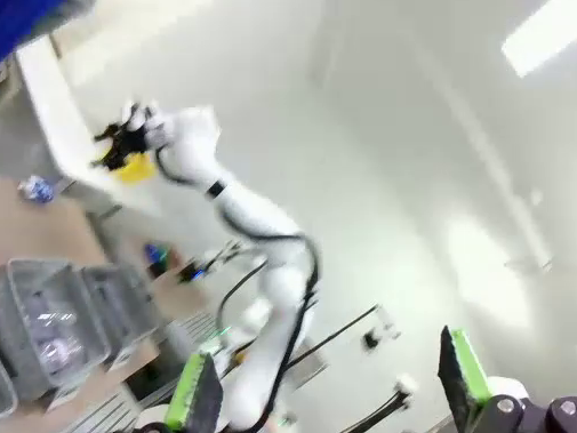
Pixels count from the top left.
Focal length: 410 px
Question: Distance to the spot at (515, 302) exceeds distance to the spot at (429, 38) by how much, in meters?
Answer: It's 0.55 m farther away.

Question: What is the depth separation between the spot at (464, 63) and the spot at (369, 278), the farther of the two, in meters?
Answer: The spot at (369, 278) is 1.81 m farther back.

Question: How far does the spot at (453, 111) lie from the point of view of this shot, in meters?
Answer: Roughly 2.42 m.

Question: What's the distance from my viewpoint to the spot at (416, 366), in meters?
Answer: Estimated at 3.70 m.

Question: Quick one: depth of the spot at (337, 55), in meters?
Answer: About 3.37 m from the camera.

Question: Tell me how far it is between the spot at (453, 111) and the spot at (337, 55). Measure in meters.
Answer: Best guess: 1.34 m.

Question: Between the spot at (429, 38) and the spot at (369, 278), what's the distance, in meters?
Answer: It's about 2.34 m.

